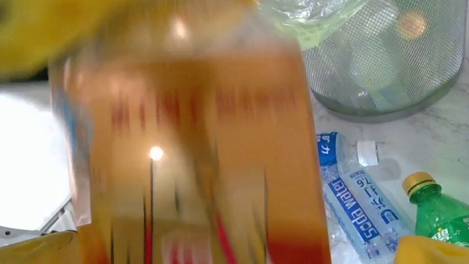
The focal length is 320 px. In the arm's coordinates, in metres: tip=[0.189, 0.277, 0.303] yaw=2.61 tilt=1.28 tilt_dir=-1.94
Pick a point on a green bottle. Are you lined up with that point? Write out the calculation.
Green bottle: at (445, 219)
Where the gripper would land if it went straight down: (238, 251)
Gap right in the picture ≈ 0.081 m
Gap up in the picture ≈ 0.101 m
Picture right, in the arm's axes = (cos(yaw), sin(yaw)) = (cos(2.61), sin(2.61)) = (-0.862, 0.507)
Picture up, in the arm's axes = (-sin(yaw), cos(yaw)) = (-0.507, -0.862)
Move = gap right · picture right + gap up · picture up = 0.081 · (-0.862, 0.507) + 0.101 · (-0.507, -0.862) = (-0.121, -0.046) m
Goal = tip + move = (0.189, 0.277) + (-0.121, -0.046) = (0.068, 0.231) m
Distance to move = √((-0.121)² + (-0.046)²) = 0.129 m
Lined up (within 0.02 m)? 0.129 ≥ 0.02, so no
